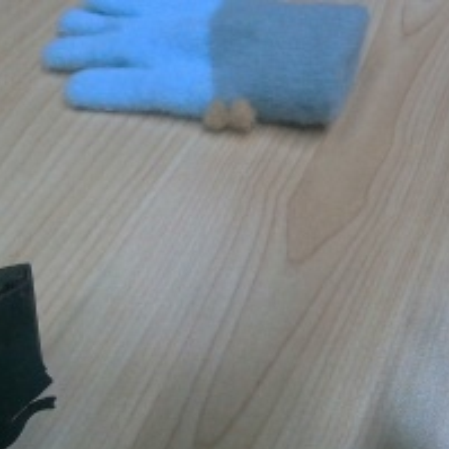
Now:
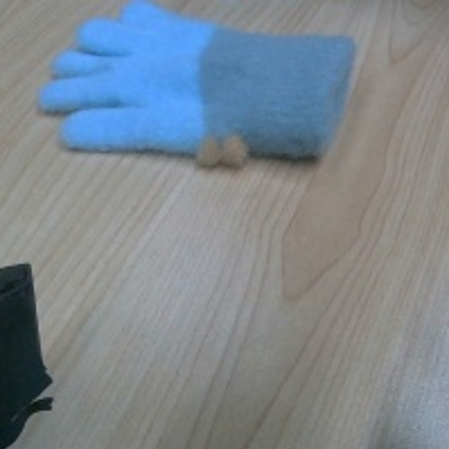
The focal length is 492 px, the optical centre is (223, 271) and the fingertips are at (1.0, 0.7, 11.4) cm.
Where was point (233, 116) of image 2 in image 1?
[243, 80]
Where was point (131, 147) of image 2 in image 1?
[138, 108]
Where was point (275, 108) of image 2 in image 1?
[285, 74]
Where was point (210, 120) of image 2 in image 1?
[219, 84]
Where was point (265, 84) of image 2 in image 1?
[276, 49]
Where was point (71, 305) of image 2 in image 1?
[72, 261]
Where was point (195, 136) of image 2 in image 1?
[203, 99]
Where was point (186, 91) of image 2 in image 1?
[195, 53]
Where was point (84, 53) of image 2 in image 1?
[92, 11]
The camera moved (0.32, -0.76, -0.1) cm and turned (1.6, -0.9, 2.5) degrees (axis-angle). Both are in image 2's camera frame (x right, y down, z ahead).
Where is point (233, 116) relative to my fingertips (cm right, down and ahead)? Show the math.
In image 1: (243, 80)
Lens distortion: small
Corrected for the turn = (243, 80) rotated by (-1.6, 0.9, -2.5) degrees = (243, 95)
Shift in y = 95 − 116 = -21 px
Pixels from centre = 95 − 271 = -176 px
Depth = (focal length × move down − pixels from centre × move ahead) / shift = (492 × (-0.76) − (-176) × (-0.1)) / (-21) = (-373.92 − 17.6) / (-21) = -391.52 / (-21) = 18.6 cm
Right of the camera = (x − centre x) × depth / focal length = (233 − 223) × 18.6 / 492 = 0.4 cm
Down from the camera = (y − centre y) × depth / focal length = (116 − 271) × 18.6 / 492 = -5.9 cm
Offset = (right, down, depth) − fingertips = (0.4, -5.9, 18.6) − (1.0, 0.7, 11.4) = (-0.6, -6.6, 7.2) cm
Between the fingers? no
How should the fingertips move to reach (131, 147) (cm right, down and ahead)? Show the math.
In image 1: (138, 108)
Lens distortion: small
Corrected for the turn = (138, 108) rotated by (-1.6, 0.9, -2.5) degrees = (140, 127)
Shift in y = 127 − 147 = -20 px
Pixels from centre = 127 − 271 = -144 px
Depth = (focal length × move down − pixels from centre × move ahead) / shift = (492 × (-0.76) − (-144) × (-0.1)) / (-20) = (-373.92 − 14.4) / (-20) = -388.32 / (-20) = 19.4 cm
Right of the camera = (x − centre x) × depth / focal length = (131 − 223) × 19.4 / 492 = -3.6 cm
Down from the camera = (y − centre y) × depth / focal length = (147 − 271) × 19.4 / 492 = -4.9 cm
Offset = (right, down, depth) − fingertips = (-3.6, -4.9, 19.4) − (1.0, 0.7, 11.4) = (-4.6, -5.6, 8.0) cm
Between the fingers? no
